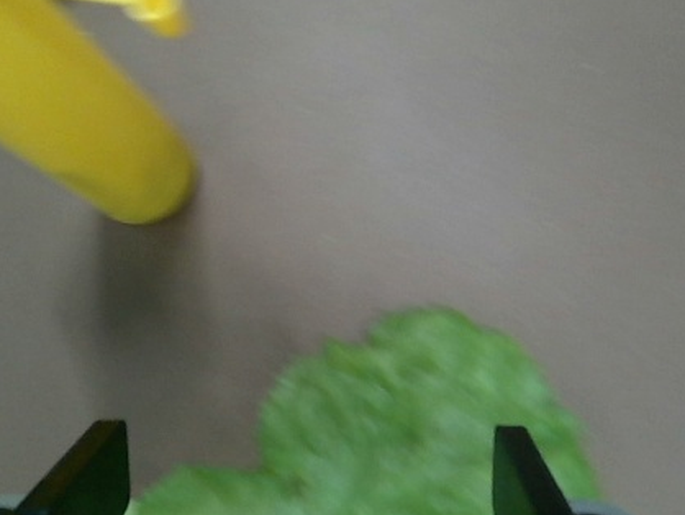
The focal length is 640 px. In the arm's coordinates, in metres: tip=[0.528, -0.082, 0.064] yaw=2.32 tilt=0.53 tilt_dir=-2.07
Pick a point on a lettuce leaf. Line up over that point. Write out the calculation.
Lettuce leaf: pixel (366, 504)
Spot straight below the gripper: (353, 444)
Gap right in the image ≈ 0.003 m
Gap up in the image ≈ -0.018 m
Image right, in the arm's axes = (cos(yaw), sin(yaw)) = (cos(2.32), sin(2.32)) = (-0.681, 0.732)
Image up, in the arm's axes = (-sin(yaw), cos(yaw)) = (-0.732, -0.681)
Move = gap right × image right + gap up × image up = 0.003 × (-0.681, 0.732) + (-0.018) × (-0.732, -0.681) = (0.011, 0.014) m
Goal = tip + move = (0.528, -0.082) + (0.011, 0.014) = (0.539, -0.068) m
Distance to move = √(0.011² + 0.014²) = 0.018 m
Lined up already (within 0.02 m)? 0.018 < 0.02, so yes
